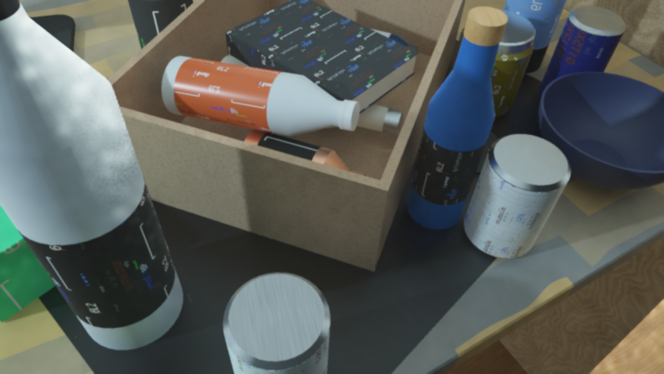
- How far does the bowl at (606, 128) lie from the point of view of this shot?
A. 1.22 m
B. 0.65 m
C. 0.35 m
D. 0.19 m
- B.
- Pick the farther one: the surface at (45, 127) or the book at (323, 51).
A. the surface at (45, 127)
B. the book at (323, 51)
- B.
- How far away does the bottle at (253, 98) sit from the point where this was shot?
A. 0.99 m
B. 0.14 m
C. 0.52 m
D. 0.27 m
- C.
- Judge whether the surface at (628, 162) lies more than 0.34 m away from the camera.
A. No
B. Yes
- B.
